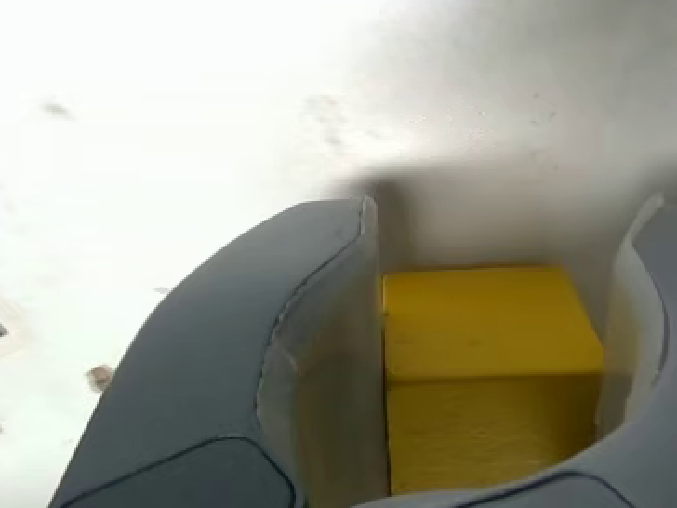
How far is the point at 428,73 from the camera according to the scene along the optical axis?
14.9cm

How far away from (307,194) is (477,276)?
4.2 centimetres

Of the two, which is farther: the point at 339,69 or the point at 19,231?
the point at 19,231

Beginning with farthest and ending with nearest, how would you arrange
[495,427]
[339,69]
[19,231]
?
[19,231] → [339,69] → [495,427]

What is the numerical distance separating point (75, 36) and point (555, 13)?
97mm

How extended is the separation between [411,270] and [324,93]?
45 mm

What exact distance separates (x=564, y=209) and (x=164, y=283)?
3.72 inches

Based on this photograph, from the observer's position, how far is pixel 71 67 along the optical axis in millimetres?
154

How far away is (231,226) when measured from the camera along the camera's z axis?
0.167 metres

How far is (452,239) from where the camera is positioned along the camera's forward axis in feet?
0.540

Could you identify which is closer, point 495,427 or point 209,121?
point 495,427

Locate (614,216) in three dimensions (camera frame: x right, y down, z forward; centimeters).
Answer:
(6.2, -0.8, 15.9)

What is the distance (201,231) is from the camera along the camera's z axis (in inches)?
6.63

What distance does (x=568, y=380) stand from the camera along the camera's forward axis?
0.123 m

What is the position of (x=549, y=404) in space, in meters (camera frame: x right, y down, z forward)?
(0.037, 0.026, 0.124)

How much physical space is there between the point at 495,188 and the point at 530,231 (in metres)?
0.013

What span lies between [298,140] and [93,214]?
0.167 ft

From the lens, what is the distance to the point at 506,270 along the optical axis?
0.164m

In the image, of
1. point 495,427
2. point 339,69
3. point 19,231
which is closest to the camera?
point 495,427

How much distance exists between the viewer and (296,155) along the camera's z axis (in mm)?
158

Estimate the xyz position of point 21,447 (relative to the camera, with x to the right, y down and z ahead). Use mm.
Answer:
(-87, 53, 202)

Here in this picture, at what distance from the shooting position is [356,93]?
0.152 meters

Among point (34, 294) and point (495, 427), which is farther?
point (34, 294)
